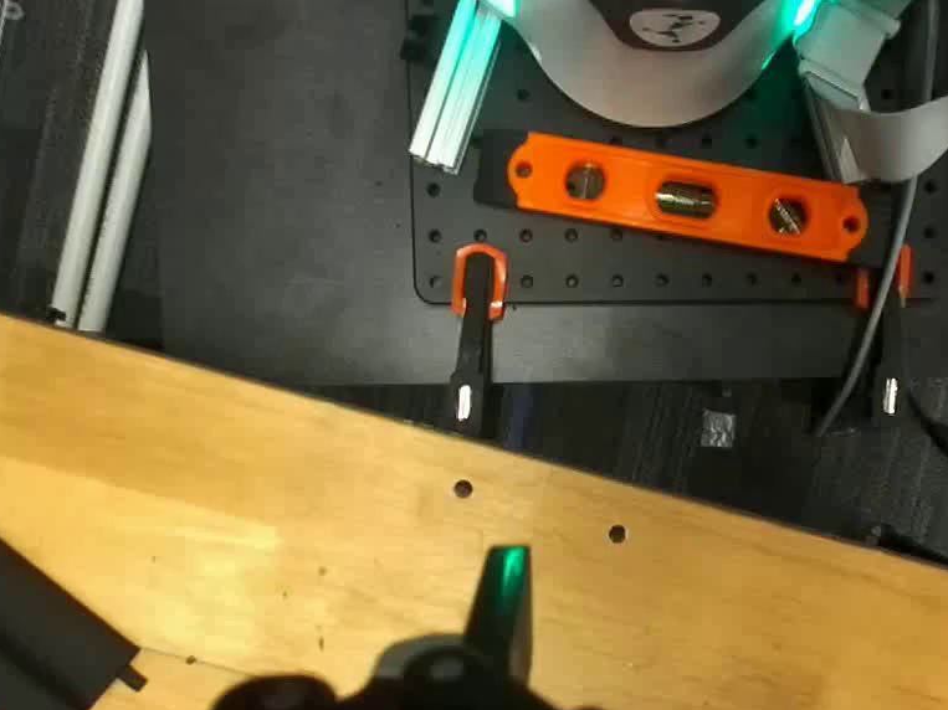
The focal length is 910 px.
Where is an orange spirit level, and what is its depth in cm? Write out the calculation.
Position in the image: (686, 196)
Endpoints: (481, 163), (888, 231)
Size in the image = sqrt((888 - 481)^2 + (231 - 163)^2) = 413 px
Actual size ≈ 22.9 cm
Distance = focal length * actual size / size in the image = 910 * 22.9 / 413 = 50.5 cm
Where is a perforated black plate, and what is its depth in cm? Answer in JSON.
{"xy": [553, 263], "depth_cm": 52.0}
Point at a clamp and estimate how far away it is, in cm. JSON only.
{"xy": [475, 330], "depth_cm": 50.1}
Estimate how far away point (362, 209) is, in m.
0.526
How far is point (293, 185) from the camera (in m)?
0.524
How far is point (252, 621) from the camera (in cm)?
46.0
